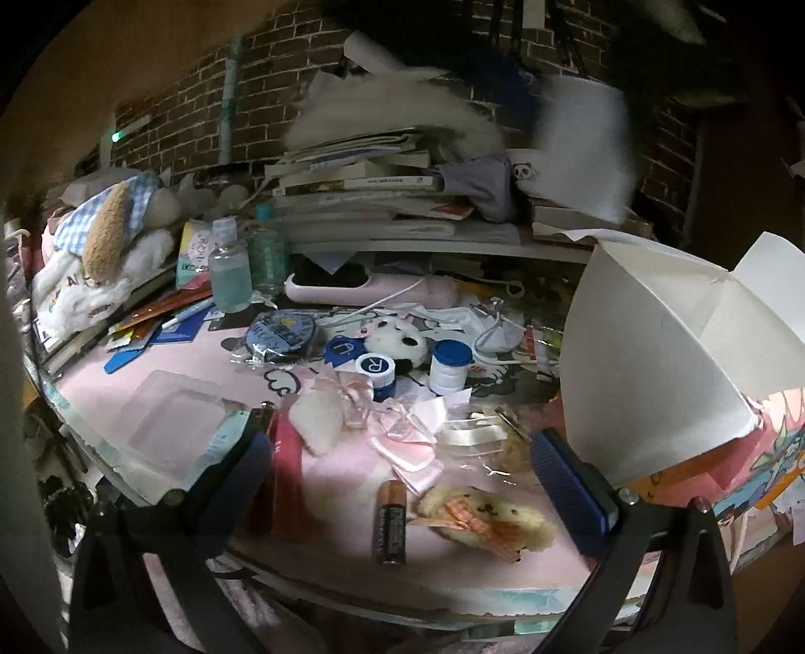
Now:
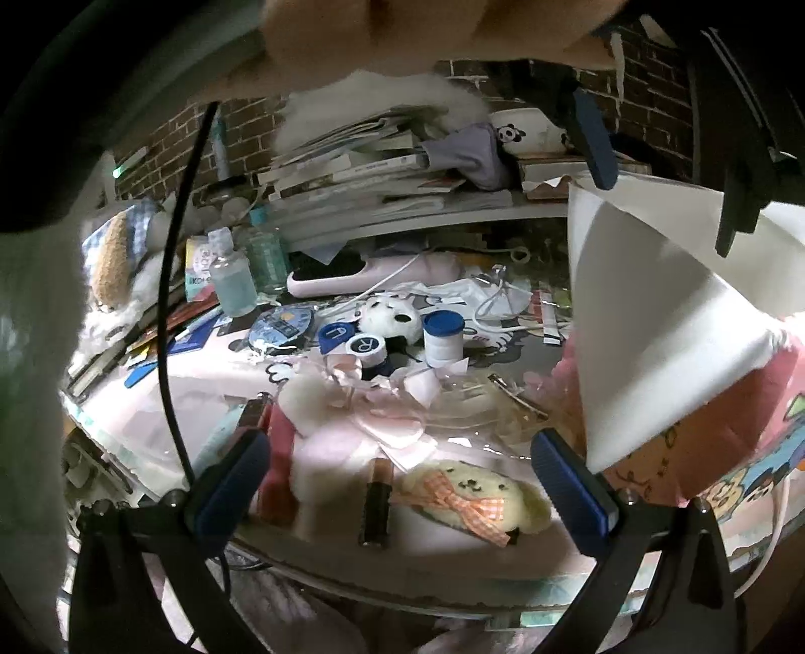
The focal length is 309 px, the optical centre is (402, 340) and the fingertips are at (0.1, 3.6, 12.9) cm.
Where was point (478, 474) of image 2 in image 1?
[492, 499]
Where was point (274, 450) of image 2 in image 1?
[284, 464]
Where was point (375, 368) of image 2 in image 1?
[383, 389]
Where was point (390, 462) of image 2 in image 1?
[403, 484]
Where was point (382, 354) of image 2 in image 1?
[391, 376]
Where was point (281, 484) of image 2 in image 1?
[294, 500]
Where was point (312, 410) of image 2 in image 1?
[328, 428]
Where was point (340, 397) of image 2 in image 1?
[356, 417]
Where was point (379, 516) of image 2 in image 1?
[397, 537]
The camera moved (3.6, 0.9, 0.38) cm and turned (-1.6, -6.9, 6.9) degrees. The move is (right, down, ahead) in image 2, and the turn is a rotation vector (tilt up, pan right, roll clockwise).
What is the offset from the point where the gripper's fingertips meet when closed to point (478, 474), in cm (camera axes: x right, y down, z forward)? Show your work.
Match in image 1: (492, 499)
Lens distortion: too large to triangulate
Depth by eye ≈ 12.7 cm
Right of the camera ≈ 3.4 cm
Down from the camera ≈ 6.0 cm
Offset = (right, down, depth) − fingertips = (3.4, 6.0, 12.7) − (0.1, 3.6, 12.9) = (3.3, 2.4, -0.2) cm
If I closed now, would that point be between the fingertips? no
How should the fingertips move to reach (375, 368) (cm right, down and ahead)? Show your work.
Match in image 1: (383, 389)
Lens distortion: small
Without the rotation = (383, 389) rotated by (1.6, 6.9, -6.9) degrees = (426, 380)
Shift in x = 426 − 375 = 51 px
Pixels from centre = 426 − 402 = 24 px
Depth = (focal length × move right − pixels from centre × move ahead) ÷ shift = (309 × 3.6 − 24 × 0.38) ÷ 51 = (1112.4 − 9.12) ÷ 51 = 1103.28 ÷ 51 = 21.6 cm
Right of the camera = (x − centre x) × depth ÷ focal length = (375 − 402) × 21.6 ÷ 309 = -1.9 cm
Down from the camera = (y − centre y) × depth ÷ focal length = (368 − 340) × 21.6 ÷ 309 = 2.0 cm
Offset = (right, down, depth) − fingertips = (-1.9, 2.0, 21.6) − (0.1, 3.6, 12.9) = (-2.0, -1.6, 8.7) cm
If I closed now, would that point be between the fingertips? no
